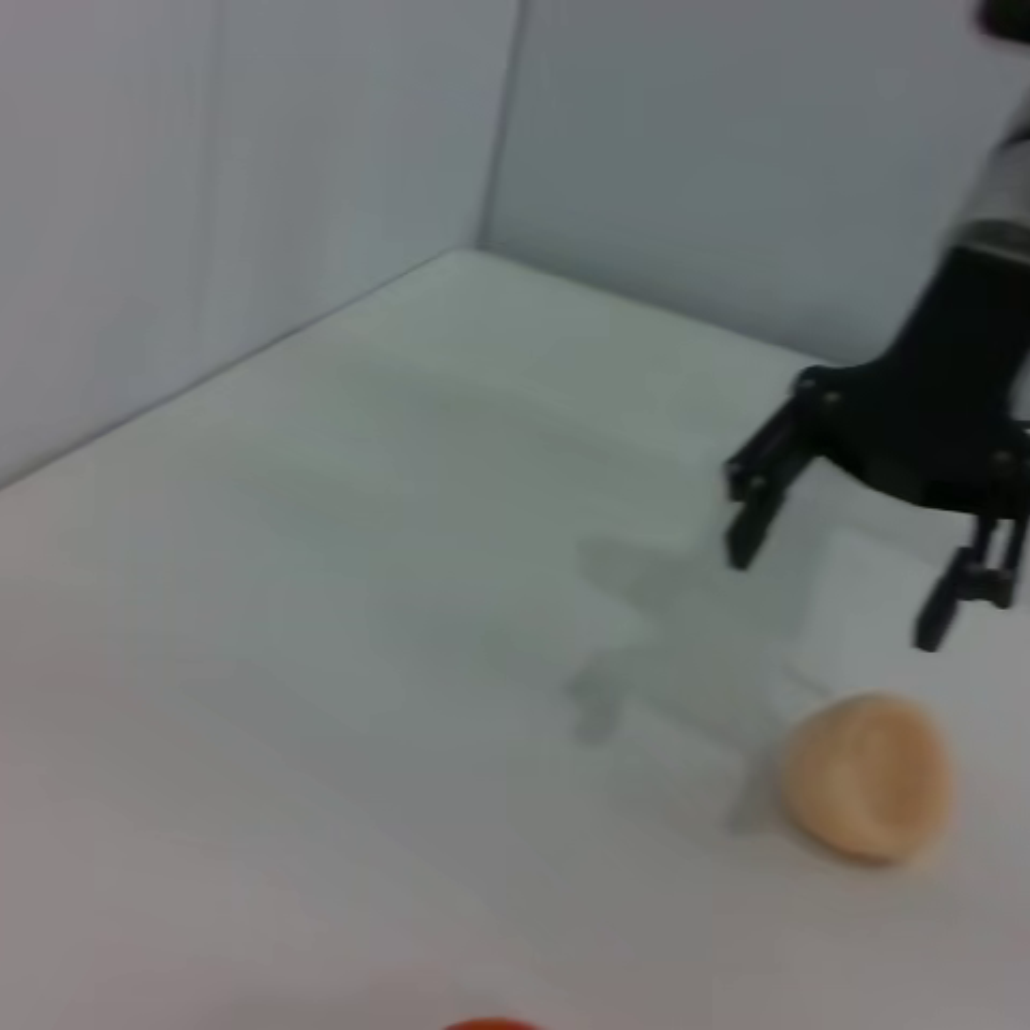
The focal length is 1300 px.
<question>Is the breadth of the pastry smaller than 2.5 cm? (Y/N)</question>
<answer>N</answer>
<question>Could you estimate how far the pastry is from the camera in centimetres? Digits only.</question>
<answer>44.5</answer>
